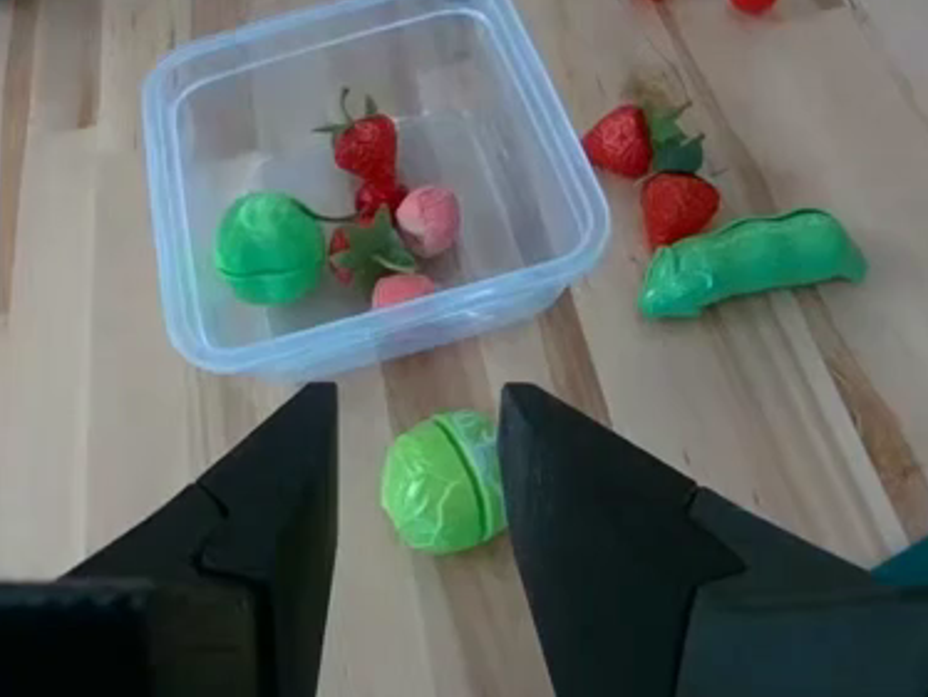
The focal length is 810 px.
Operator: Need depth of the green pod at pixel (753, 264) from the camera.
Robot: Roughly 32.2 centimeters from the viewpoint.
Operator: Roughly how long would you say the green pod at pixel (753, 264) is?
Robot: It measures roughly 8.3 centimeters.
Operator: Width of the green pod at pixel (753, 264) please.
Robot: Something like 3.2 centimeters.
Operator: Length of the straight line joining the strawberry at pixel (361, 145) and the green pod at pixel (753, 264)?
Robot: 17.4 centimeters
Operator: Range to the strawberry at pixel (361, 145)?
Robot: Roughly 37.0 centimeters from the viewpoint.
Operator: Report the depth value at the green cabbage-like ball at pixel (435, 482).
Robot: The depth is 29.1 centimeters.
